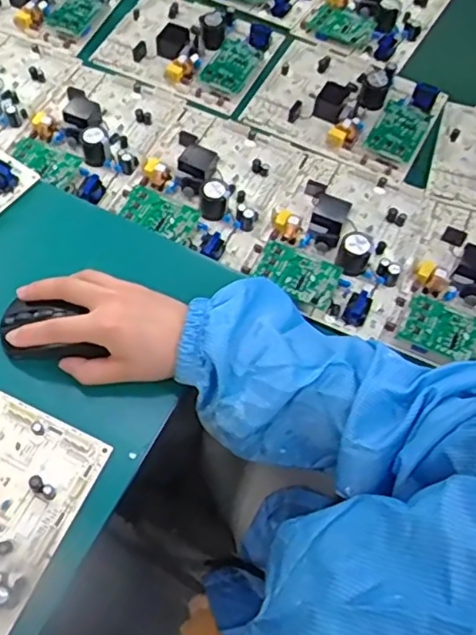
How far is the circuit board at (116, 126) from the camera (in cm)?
66.0
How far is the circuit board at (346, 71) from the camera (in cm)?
67.6
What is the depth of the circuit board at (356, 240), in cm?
59.3
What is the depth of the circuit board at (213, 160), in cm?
62.5
